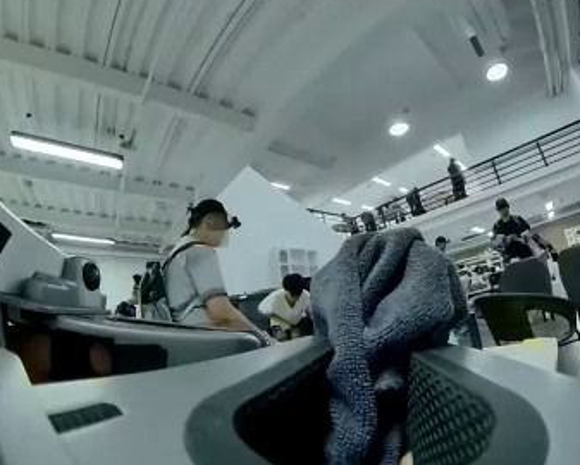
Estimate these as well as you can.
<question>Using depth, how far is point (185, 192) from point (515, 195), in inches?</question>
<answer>Looks like 269.1 inches.</answer>
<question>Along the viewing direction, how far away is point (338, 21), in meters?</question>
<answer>Approximately 1.502 meters.</answer>
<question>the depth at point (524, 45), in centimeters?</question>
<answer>Roughly 311.3 centimeters from the viewpoint.</answer>
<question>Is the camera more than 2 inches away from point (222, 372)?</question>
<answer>Yes.</answer>
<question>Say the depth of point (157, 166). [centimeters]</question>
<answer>335.5 centimeters from the camera.</answer>
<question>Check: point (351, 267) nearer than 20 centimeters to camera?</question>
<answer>Yes.</answer>
